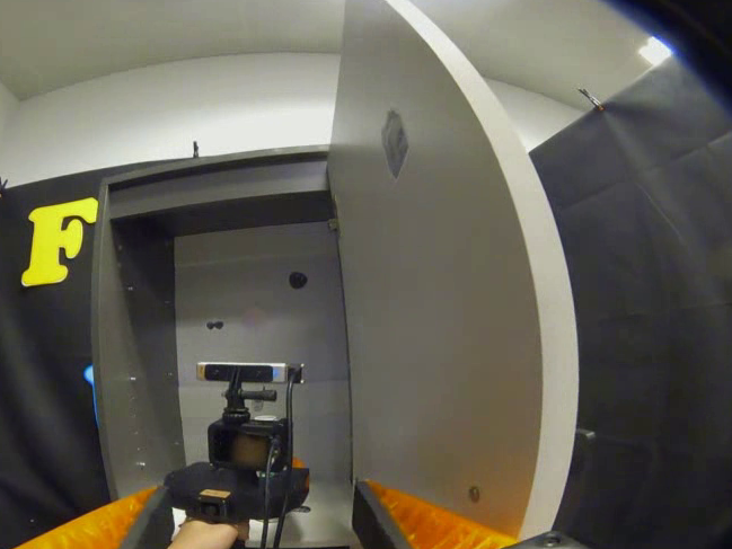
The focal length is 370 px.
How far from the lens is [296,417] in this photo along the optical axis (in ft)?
2.103

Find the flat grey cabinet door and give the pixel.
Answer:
(435, 342)

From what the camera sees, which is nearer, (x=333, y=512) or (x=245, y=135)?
(x=333, y=512)

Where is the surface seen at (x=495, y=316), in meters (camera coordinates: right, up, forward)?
(0.043, -0.013, 0.111)

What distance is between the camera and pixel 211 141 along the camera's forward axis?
104.0 cm

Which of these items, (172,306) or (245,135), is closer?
(172,306)

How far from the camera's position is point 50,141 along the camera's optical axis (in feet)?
2.838

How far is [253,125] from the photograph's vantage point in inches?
43.58

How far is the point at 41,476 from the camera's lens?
0.480 meters

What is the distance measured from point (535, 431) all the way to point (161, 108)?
1423 millimetres

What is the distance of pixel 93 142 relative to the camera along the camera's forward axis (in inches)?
35.84

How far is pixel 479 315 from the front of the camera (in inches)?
4.81

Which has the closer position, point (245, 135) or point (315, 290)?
point (315, 290)

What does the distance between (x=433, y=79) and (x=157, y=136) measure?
47.06 inches

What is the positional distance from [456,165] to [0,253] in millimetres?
1110

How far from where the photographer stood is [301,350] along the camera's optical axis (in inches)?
26.66

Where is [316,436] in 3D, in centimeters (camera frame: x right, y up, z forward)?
(-8.3, -35.9, 63.9)

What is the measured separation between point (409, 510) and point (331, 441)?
61.1cm
